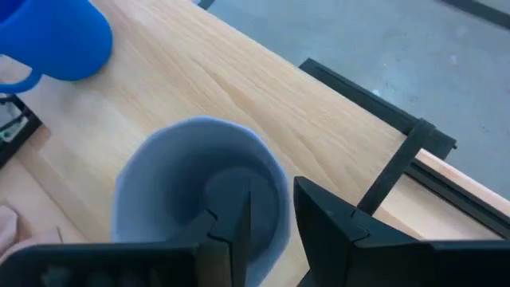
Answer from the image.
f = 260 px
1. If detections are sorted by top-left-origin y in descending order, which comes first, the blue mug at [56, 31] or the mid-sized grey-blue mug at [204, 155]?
the mid-sized grey-blue mug
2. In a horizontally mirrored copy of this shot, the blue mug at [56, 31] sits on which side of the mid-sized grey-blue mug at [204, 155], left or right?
right
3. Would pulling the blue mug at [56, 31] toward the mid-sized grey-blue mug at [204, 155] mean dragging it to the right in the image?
yes
